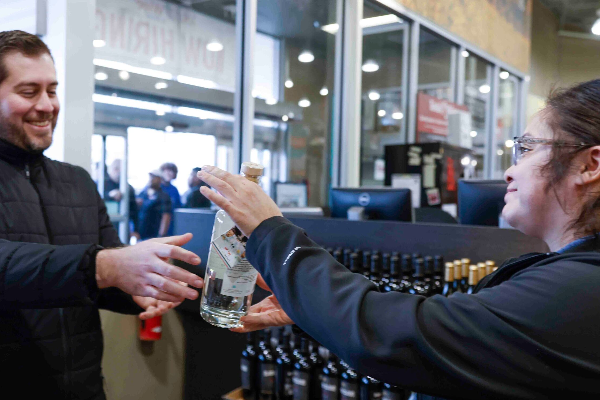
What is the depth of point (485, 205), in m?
2.664
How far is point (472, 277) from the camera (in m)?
2.076
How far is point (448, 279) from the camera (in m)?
2.244
